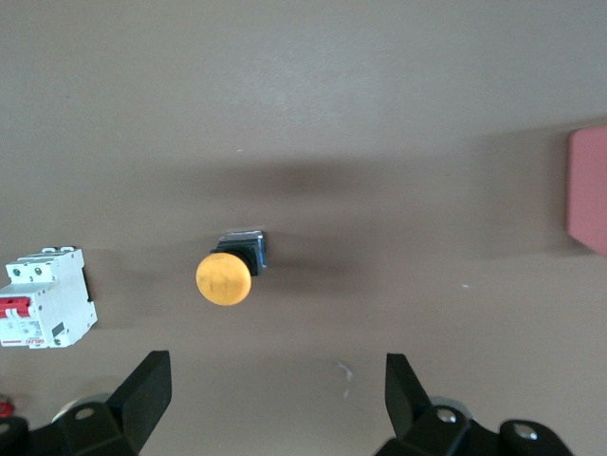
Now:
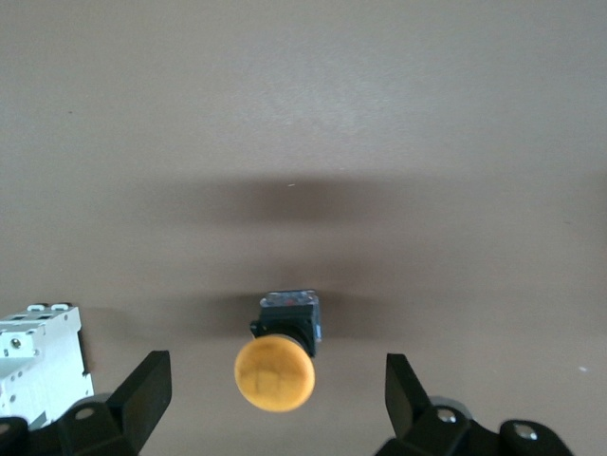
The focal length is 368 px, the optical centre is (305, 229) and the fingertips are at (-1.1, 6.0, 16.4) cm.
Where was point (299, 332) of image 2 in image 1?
[243, 255]
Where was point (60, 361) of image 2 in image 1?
[70, 287]
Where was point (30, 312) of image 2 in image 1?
[44, 252]
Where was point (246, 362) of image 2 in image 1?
[203, 270]
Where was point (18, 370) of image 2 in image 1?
[42, 289]
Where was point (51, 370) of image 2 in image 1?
[65, 293]
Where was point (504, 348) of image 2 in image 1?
[406, 272]
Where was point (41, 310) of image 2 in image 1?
[52, 251]
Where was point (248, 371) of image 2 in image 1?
[205, 277]
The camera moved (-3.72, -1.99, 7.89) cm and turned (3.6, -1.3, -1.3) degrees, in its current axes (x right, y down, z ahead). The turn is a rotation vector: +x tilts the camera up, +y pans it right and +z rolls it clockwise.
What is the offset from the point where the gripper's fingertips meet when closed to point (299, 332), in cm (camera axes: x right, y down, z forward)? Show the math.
In image 1: (243, 255)
Lens distortion: small
With the camera's turn undone = (243, 255) rotated by (-3.6, 1.3, 1.3) degrees = (250, 277)
Parallax in y = 277 - 332 = -55 px
Pixels from centre = 277 - 229 = 48 px
Depth = (focal length · move down - pixels from centre · move ahead) / parallax = (368 · (-1.99) - 48 · 7.89) / (-55) = (-732.32 - 378.72) / (-55) = -1111.04 / (-55) = 20.2 cm
Right of the camera = (x - centre x) · depth / focal length = (299 - 305) · 20.2 / 368 = -0.3 cm
Down from the camera = (y - centre y) · depth / focal length = (332 - 229) · 20.2 / 368 = 5.7 cm
From the fingertips = (right, down, depth) - fingertips = (-0.3, 5.7, 20.2) - (-1.1, 6.0, 16.4) = (0.8, -0.3, 3.8) cm
Between the fingers? no
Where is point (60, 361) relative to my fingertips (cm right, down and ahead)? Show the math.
In image 1: (70, 287)
Lens distortion: small
With the camera's turn undone = (70, 287) rotated by (-3.6, 1.3, 1.3) degrees = (77, 305)
Parallax in y = 305 - 361 = -56 px
Pixels from centre = 305 - 229 = 76 px
Depth = (focal length · move down - pixels from centre · move ahead) / parallax = (368 · (-1.99) - 76 · 7.89) / (-56) = (-732.32 - 599.64) / (-56) = -1331.96 / (-56) = 23.8 cm
Right of the camera ≈ -16.1 cm
Down from the camera ≈ 8.6 cm
From the fingertips = (right, down, depth) - fingertips = (-16.1, 8.6, 23.8) - (-1.1, 6.0, 16.4) = (-15.0, 2.6, 7.4) cm
Between the fingers? no
